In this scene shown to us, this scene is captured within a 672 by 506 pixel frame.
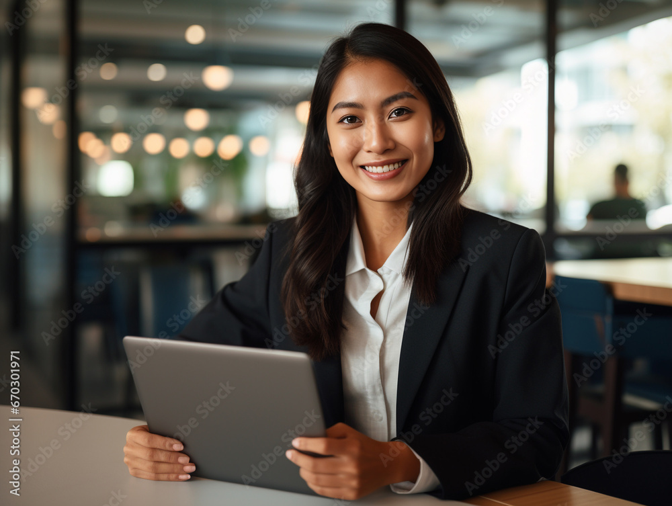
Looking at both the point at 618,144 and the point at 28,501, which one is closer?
the point at 28,501

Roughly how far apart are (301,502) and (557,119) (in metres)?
3.92

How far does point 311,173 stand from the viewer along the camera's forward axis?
1582 millimetres

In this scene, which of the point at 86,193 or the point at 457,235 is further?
the point at 86,193

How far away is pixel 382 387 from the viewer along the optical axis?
1.33 m

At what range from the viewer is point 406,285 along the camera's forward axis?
1363 millimetres

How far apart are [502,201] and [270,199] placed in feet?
5.32

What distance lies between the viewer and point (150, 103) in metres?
3.58

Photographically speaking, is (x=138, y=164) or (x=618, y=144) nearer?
(x=138, y=164)

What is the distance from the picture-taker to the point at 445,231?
135 cm

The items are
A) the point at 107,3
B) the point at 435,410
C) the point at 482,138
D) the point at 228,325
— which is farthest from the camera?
the point at 482,138

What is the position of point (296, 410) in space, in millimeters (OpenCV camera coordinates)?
(-53, 214, 829)

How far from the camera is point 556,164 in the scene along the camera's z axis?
430 cm

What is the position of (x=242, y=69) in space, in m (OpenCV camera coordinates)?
(-0.57, -1.13, 3.75)

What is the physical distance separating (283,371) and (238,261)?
305 centimetres

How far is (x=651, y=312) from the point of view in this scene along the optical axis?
2.79 meters

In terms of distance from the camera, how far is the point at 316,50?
153 inches

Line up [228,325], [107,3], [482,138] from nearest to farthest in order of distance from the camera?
[228,325], [107,3], [482,138]

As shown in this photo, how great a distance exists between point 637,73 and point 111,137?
140 inches

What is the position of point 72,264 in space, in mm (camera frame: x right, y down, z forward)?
(-1507, 65, 3496)

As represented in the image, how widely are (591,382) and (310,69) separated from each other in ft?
8.09

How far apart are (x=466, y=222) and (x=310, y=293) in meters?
0.39

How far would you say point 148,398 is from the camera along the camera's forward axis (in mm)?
970
